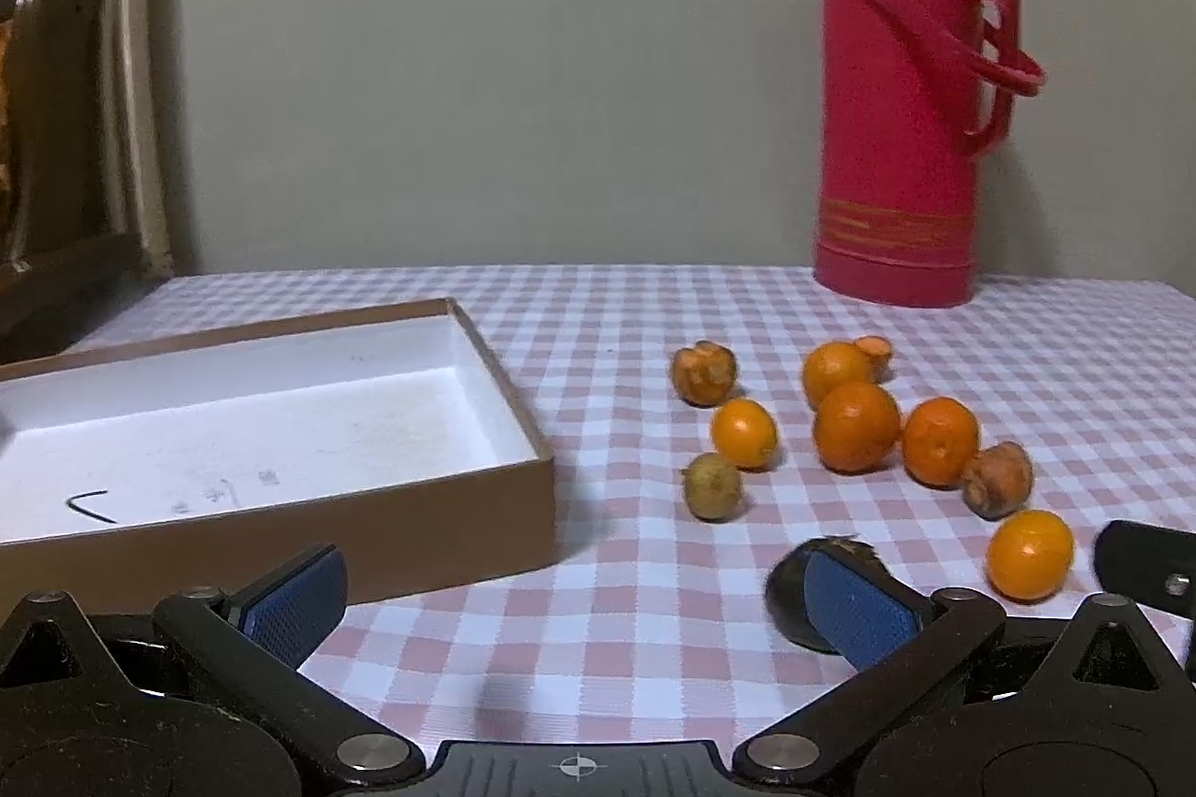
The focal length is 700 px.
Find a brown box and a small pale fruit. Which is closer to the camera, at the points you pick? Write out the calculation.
Brown box: at (379, 434), depth: about 34.8 cm
Small pale fruit: at (711, 480), depth: about 26.6 cm
Comparison: 26.6 < 34.8
Closer: small pale fruit
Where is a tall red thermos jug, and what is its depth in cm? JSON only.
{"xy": [908, 28], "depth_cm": 42.8}
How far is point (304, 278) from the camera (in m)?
0.656
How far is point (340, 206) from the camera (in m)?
0.700
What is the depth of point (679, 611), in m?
0.225
